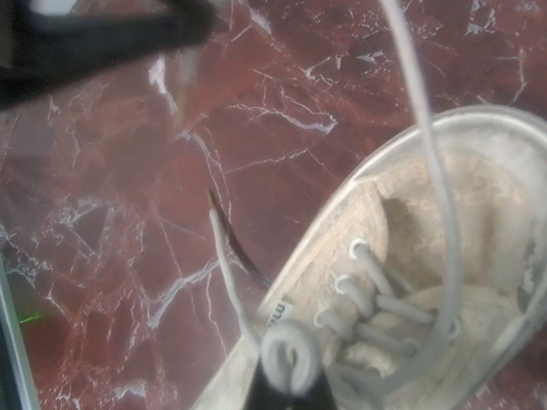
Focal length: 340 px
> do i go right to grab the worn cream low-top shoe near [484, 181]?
Yes
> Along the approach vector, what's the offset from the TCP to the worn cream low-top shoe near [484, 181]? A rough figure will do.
2 in
